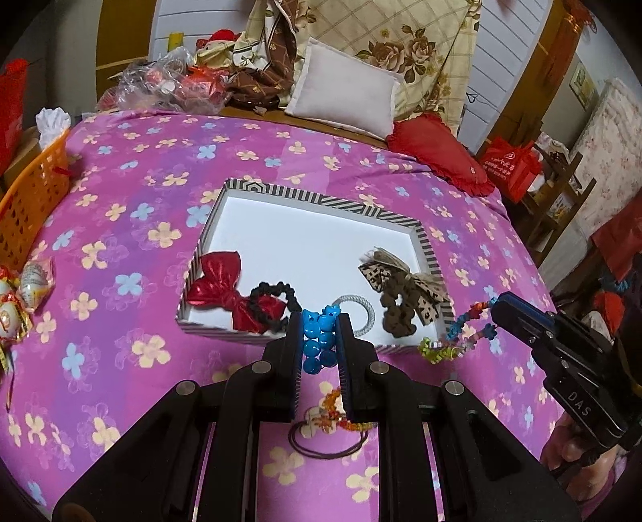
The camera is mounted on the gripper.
I'm wondering how far the striped tray @ 321,199 is from the purple flowered bedspread @ 120,225.
a) 18.8 cm
b) 11.3 cm
c) 31.2 cm
c
I'm wondering how far point 384,290 is from point 203,246.
a) 23.6 cm
b) 46.5 cm
c) 91.4 cm
d) 12.0 cm
a
I'm wondering how far point 267,64 is from point 478,419.
a) 97.2 cm
b) 68.7 cm
a
I'm wondering how far point 167,316 is from point 354,66.
a) 144.5 cm
b) 49.5 cm
c) 70.7 cm
d) 101.1 cm
d
nearer the camera? the purple flowered bedspread @ 120,225 or point 167,316
a) the purple flowered bedspread @ 120,225
b) point 167,316
b
Estimate the camera's range to the striped tray @ 321,199.
a) 37.1 cm
b) 73.9 cm
a
I'd like the distance from the camera to point 384,290.
a) 31.9 cm
b) 21.9 cm
a
